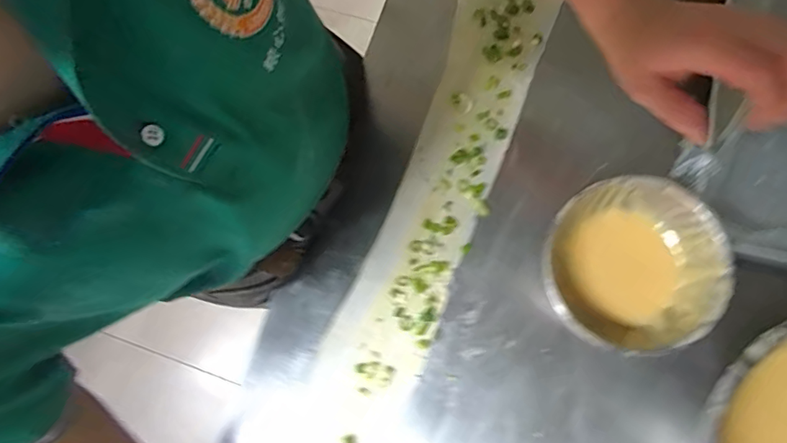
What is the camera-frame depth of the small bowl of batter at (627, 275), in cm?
48.3
